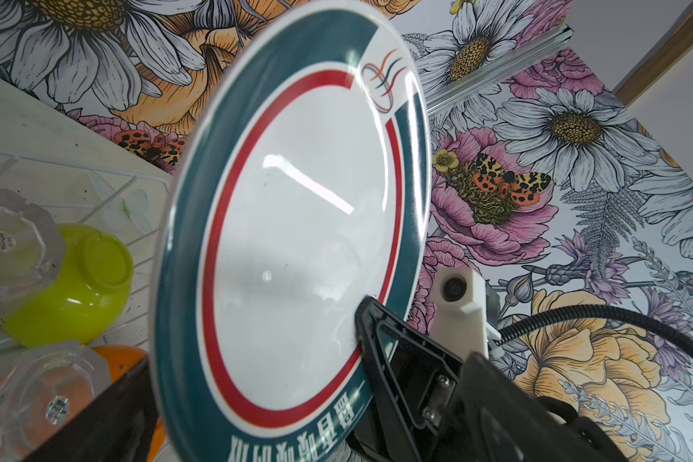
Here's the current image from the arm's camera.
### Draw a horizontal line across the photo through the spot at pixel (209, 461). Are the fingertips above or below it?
above

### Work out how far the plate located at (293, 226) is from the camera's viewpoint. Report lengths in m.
around 0.122 meters

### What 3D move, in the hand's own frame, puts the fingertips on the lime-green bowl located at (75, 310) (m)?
left by 0.193 meters, then down by 0.101 meters, then forward by 0.128 meters

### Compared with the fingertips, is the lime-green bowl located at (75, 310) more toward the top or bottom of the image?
top

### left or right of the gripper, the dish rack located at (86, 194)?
left

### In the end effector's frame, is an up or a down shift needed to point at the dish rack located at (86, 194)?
down

